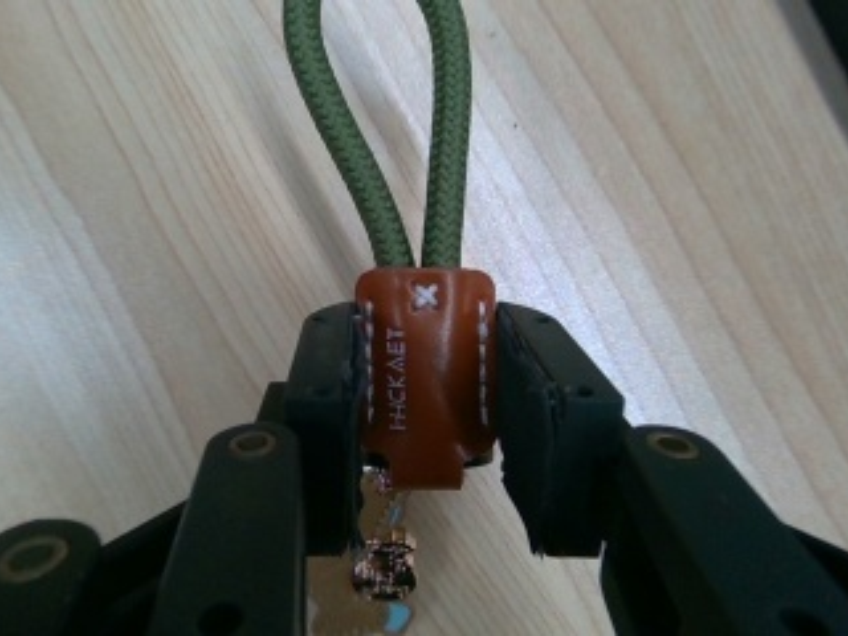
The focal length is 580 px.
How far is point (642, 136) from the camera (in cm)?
14.5
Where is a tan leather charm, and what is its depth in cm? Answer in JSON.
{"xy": [427, 308], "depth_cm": 9.3}
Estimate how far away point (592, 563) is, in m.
0.14
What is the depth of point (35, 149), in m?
0.15
